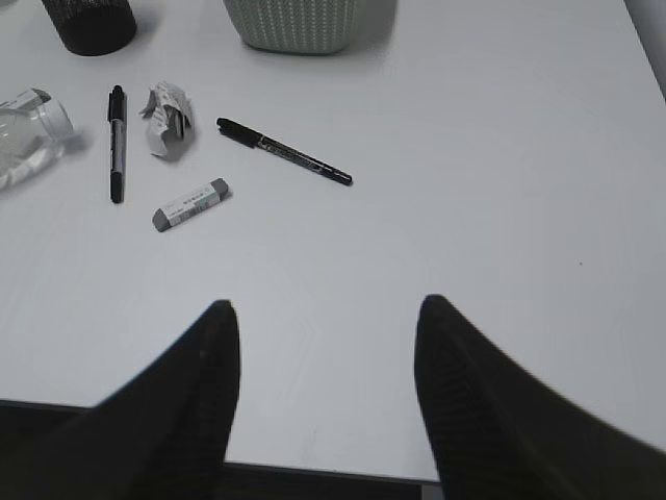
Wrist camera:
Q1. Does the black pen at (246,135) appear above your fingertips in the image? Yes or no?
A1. yes

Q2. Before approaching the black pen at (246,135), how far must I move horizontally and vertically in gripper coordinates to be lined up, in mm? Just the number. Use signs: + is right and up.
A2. -68, -38

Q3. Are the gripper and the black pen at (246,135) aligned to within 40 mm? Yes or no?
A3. no

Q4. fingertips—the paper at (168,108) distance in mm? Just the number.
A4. 364

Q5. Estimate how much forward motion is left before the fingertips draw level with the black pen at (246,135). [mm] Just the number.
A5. 350

